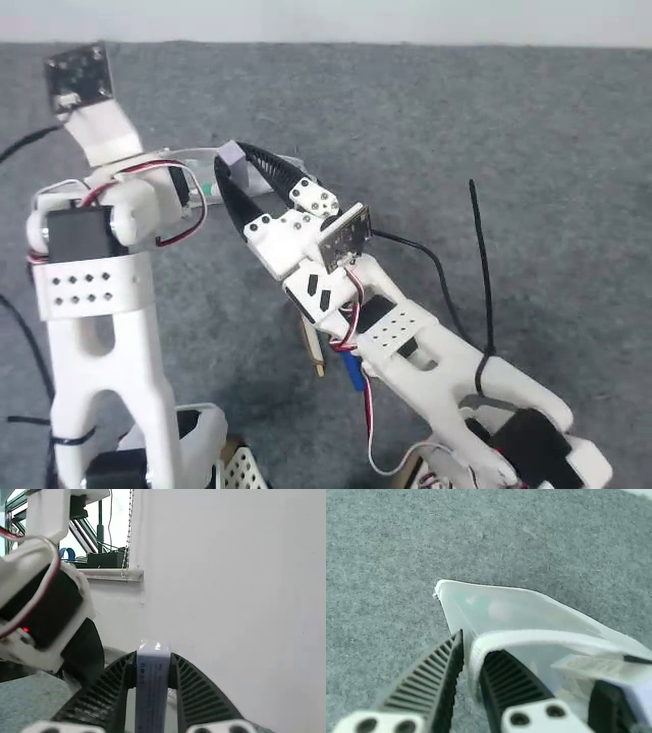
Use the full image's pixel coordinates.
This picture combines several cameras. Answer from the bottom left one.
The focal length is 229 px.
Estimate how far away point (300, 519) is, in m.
0.362
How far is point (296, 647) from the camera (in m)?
0.371
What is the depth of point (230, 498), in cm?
44.7
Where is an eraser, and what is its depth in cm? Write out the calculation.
Pixel: (153, 692)
Edges: (136, 687), (167, 688)
Size in the image = √((167 − 136)² + (688 − 687)²) = 31 px
True size ≈ 1.7 cm
Distance = focal length × true size / size in the image = 229 × 1.7 / 31 = 12.6 cm
